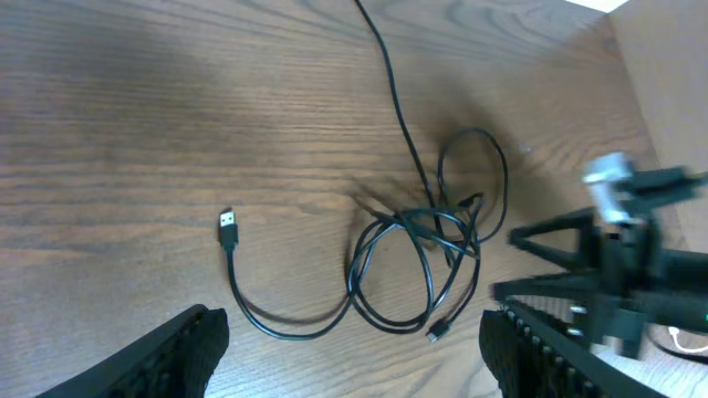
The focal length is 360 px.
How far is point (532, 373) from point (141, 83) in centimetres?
33.6

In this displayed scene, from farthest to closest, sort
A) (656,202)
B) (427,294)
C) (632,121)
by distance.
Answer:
(632,121) → (427,294) → (656,202)

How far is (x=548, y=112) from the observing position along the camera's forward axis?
602 millimetres

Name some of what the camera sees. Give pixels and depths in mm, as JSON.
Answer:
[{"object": "knot", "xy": [413, 229], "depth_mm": 377}]

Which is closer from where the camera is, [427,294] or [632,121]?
[427,294]

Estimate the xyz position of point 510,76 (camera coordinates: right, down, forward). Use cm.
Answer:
(24.5, -19.5, 56.8)

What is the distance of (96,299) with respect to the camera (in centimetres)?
25.0

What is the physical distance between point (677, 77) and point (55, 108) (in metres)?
1.034

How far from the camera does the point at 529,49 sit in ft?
2.023

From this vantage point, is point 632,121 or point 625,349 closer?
point 625,349

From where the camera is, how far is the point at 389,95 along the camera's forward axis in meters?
0.431

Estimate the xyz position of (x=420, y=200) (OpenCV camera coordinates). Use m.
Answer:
(0.075, 0.001, 0.419)

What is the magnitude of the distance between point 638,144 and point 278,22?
0.783 metres

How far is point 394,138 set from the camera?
1.375 feet

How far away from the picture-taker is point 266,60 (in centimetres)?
35.9

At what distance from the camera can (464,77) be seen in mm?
510

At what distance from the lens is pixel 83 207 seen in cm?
25.8

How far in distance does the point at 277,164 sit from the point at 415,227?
15.7cm
